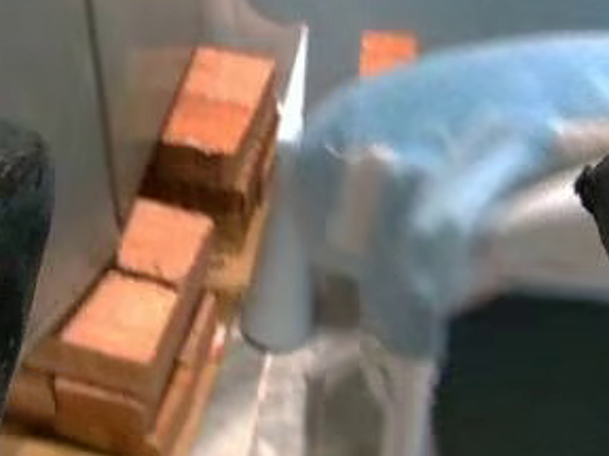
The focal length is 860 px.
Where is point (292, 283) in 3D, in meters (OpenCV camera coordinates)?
(-0.015, 0.060, 0.966)

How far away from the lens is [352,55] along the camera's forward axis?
0.718 meters

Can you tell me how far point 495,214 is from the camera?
0.270 metres

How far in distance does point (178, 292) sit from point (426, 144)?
1.842 ft

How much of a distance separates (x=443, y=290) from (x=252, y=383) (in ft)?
2.405

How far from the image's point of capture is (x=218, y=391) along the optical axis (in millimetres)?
987

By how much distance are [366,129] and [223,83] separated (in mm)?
746

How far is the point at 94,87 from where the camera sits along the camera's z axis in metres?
0.728

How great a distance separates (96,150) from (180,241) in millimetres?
150

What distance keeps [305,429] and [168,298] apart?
0.792ft

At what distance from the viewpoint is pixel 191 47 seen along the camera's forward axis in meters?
1.049

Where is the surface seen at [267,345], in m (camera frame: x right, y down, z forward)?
(-0.046, 0.136, 1.027)

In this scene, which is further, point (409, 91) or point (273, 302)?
point (273, 302)

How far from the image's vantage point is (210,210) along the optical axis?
1037 mm

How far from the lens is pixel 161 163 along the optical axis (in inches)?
39.28

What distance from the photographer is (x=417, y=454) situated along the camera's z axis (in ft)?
1.491

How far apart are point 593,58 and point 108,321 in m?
0.593

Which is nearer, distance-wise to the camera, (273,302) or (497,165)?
(497,165)

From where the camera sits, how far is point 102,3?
28.03 inches

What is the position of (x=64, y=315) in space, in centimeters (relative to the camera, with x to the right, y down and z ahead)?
(-22.8, 8.2, 80.6)
